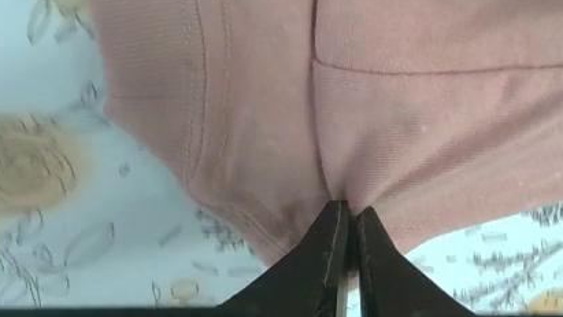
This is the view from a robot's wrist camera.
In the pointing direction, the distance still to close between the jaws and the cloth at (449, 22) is 1 in.
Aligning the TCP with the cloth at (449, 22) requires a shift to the right.
